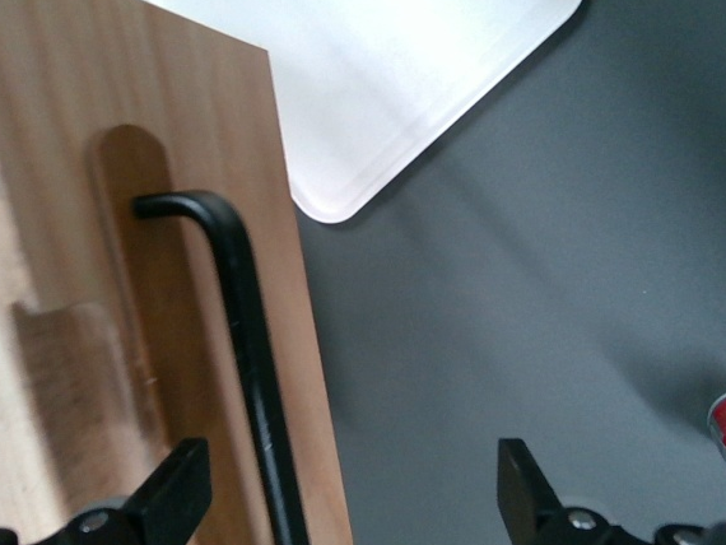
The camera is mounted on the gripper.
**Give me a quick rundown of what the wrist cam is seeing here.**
A light wooden piece with a curved black bar on it fills the left side, over a plain grey surface. There's a white, round-cornered flat item at the top and a bit of something red at the right edge. Two black gripper fingers poke in from the bottom.

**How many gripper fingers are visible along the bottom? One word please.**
Two

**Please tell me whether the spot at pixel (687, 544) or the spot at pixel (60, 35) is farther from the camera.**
The spot at pixel (60, 35) is farther.

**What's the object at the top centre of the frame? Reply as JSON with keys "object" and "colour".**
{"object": "flat panel or tray with rounded corners", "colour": "white"}

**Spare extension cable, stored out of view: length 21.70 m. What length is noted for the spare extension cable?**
The spare extension cable is noted as 21.70 m long.

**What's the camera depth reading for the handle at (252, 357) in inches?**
That's 5.6 inches.

